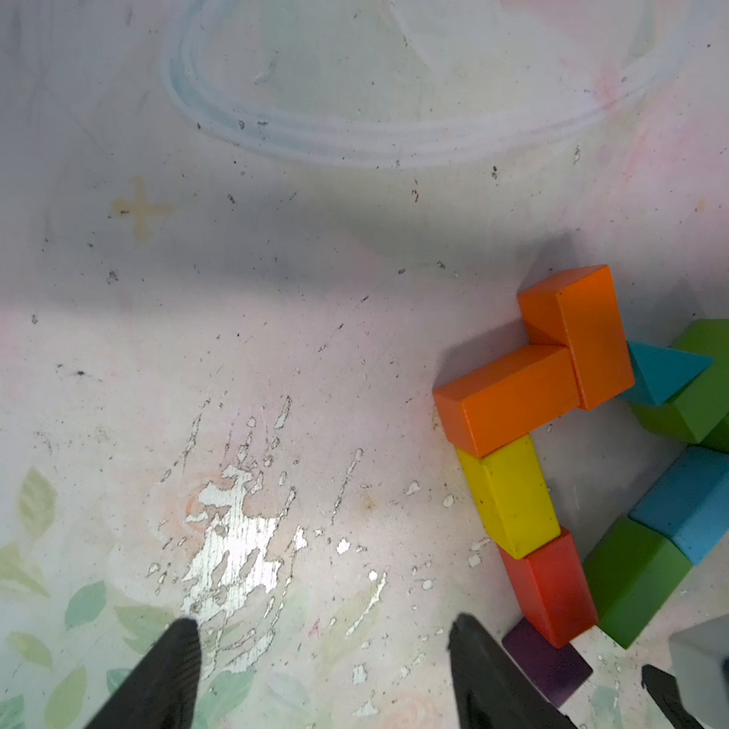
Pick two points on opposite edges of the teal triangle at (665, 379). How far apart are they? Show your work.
True size ≈ 2.7 cm
Edge pixels: (662, 404), (671, 348)
Size in the image = √((671 - 662)² + (404 - 348)²) = 57 px
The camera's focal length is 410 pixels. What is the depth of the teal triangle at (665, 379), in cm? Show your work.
Depth = focal length · true size / size in the image = 410 · 2.7 / 57 = 19.4 cm
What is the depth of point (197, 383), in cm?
19.3
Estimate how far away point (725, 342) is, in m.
0.216
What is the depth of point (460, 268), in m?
0.208
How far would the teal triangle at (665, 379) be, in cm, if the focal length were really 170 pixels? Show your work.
Depth = focal length · true size / size in the image = 170 · 2.7 / 57 = 8.1 cm
